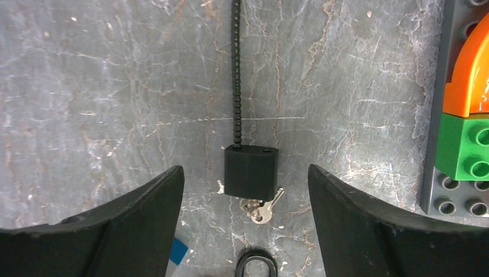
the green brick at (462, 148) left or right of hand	right
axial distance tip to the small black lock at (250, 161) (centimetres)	0.6
